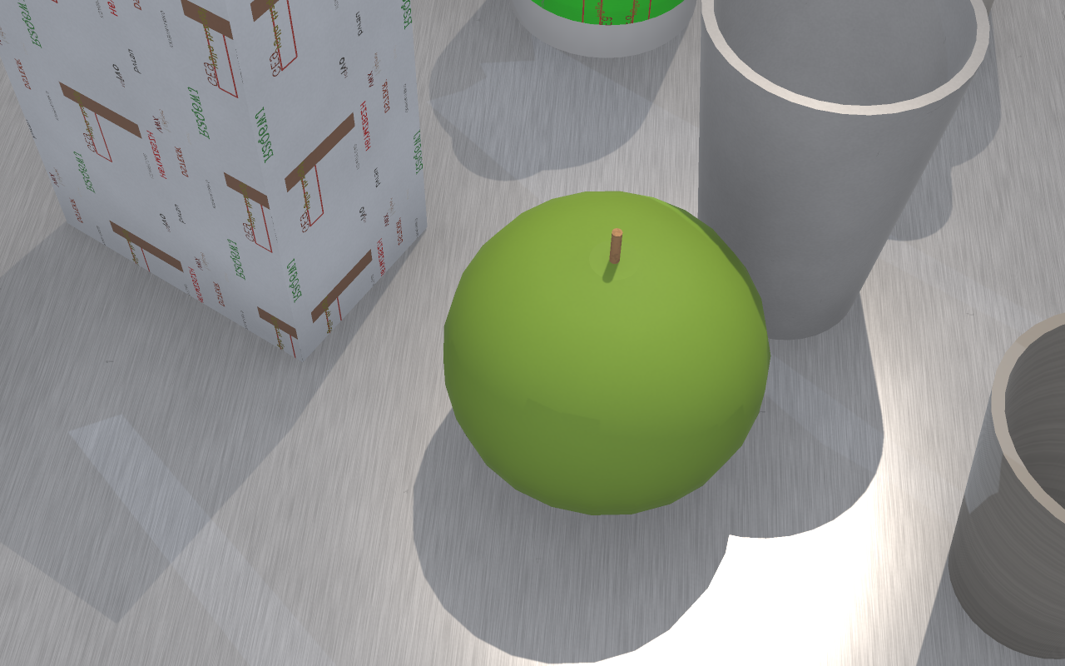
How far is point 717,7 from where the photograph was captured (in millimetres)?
354

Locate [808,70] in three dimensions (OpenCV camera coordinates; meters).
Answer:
(0.078, -0.074, 0.394)

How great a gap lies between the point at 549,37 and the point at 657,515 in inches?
7.30

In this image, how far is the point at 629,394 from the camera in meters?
0.322

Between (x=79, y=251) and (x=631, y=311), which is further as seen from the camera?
(x=79, y=251)

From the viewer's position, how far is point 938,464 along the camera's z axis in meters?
0.389

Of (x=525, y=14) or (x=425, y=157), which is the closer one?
(x=425, y=157)

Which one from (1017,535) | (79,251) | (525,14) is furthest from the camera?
(525,14)

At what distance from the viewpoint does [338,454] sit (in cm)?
38.8

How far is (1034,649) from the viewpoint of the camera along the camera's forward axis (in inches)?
13.84

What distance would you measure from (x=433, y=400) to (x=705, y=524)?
0.278 feet

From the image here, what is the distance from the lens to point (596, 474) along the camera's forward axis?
0.331m

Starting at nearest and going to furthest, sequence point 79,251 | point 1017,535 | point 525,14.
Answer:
point 1017,535
point 79,251
point 525,14

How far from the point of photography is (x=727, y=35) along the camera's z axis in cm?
37.0

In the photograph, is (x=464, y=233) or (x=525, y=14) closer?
(x=464, y=233)

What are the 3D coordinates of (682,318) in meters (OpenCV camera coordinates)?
(0.035, -0.003, 0.326)

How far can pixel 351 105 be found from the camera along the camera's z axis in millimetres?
359

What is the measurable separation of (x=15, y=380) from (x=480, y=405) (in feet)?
0.494

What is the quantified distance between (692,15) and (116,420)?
0.799ft

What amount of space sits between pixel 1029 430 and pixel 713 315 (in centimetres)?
9.1

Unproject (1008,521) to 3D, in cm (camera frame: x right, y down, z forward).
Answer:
(10.7, 4.3, 31.4)

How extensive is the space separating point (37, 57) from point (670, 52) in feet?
0.705

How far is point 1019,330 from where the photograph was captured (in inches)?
16.37
